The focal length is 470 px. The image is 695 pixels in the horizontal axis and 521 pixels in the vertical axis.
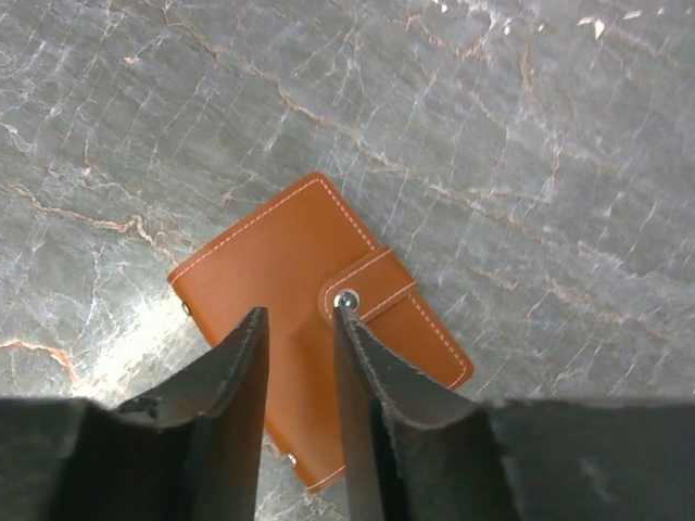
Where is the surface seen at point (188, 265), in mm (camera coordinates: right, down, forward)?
(-64, 2, 183)

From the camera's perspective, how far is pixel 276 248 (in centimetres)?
18.5

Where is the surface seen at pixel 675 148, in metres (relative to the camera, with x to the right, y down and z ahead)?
(0.146, -0.050, 0.222)

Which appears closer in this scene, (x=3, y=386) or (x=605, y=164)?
(x=3, y=386)

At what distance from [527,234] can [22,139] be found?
235 mm

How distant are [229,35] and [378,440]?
0.214m

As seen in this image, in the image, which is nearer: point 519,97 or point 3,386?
point 3,386

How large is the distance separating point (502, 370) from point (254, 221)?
0.120m

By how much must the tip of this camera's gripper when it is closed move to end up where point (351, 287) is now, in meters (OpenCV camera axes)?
(0.016, -0.007, 0.033)

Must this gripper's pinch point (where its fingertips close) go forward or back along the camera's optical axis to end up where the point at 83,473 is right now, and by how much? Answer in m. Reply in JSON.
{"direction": "back", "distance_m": 0.116}

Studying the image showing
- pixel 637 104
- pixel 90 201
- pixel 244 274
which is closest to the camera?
pixel 244 274

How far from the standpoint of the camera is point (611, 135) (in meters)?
0.221

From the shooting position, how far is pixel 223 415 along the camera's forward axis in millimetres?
67

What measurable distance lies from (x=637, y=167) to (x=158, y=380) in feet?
0.754

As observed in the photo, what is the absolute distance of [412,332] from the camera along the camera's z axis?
183 mm

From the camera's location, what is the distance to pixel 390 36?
22.4 centimetres

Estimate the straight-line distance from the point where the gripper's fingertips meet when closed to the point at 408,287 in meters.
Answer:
0.053

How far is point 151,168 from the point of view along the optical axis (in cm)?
20.7

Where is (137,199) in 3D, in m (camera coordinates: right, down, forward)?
(-0.095, -0.028, 0.205)

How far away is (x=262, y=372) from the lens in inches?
4.79

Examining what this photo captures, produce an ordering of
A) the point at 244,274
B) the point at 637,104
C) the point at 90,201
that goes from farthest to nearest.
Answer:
the point at 637,104 → the point at 90,201 → the point at 244,274

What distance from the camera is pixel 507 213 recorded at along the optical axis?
0.213 meters

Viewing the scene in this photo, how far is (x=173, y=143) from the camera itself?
0.210 meters

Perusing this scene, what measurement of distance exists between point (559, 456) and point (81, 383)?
207mm

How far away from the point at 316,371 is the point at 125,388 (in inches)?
3.30

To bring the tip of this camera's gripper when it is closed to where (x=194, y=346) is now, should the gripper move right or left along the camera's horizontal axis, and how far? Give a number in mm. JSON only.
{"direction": "left", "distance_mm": 51}
